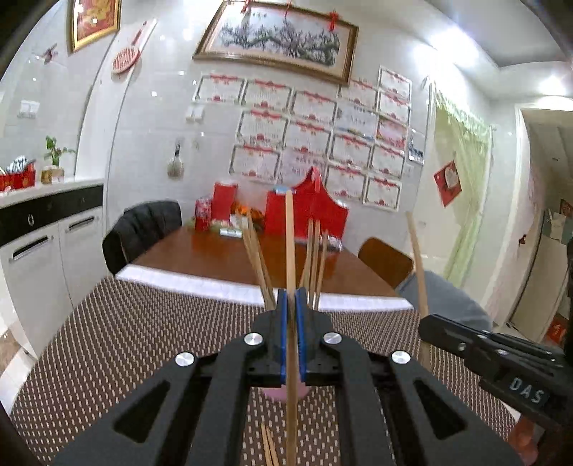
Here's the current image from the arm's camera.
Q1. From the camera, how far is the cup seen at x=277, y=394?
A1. 23.8 cm

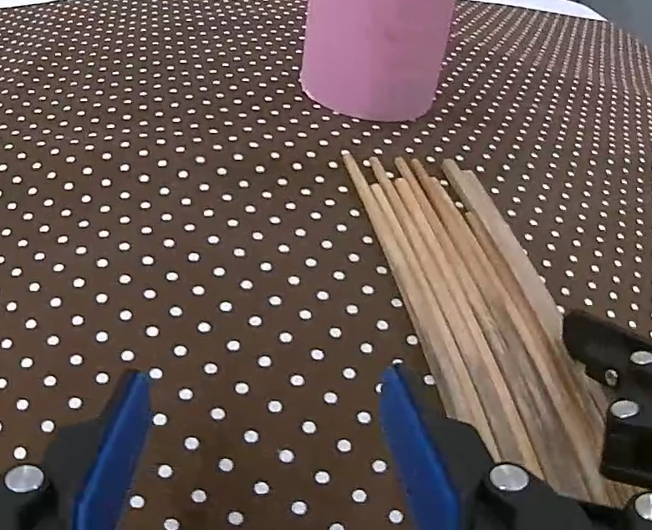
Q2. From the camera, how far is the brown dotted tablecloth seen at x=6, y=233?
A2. 17.8 cm

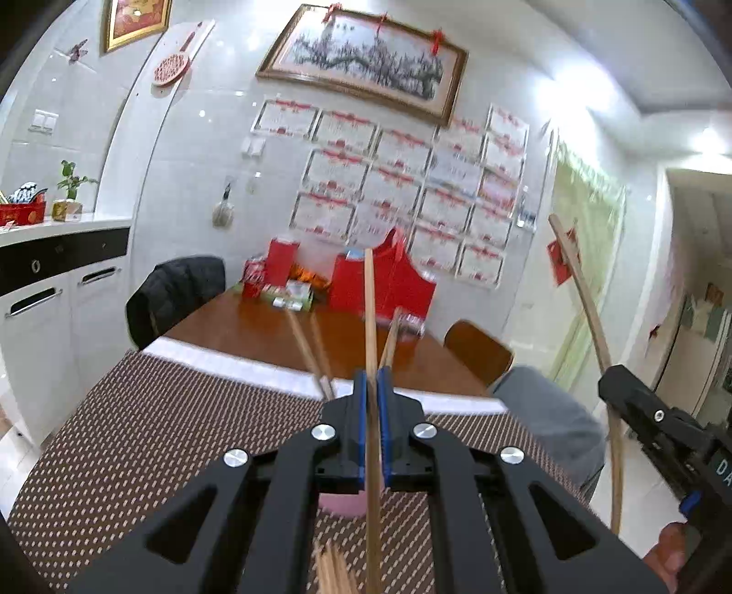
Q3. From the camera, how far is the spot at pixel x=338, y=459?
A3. 7.2 cm

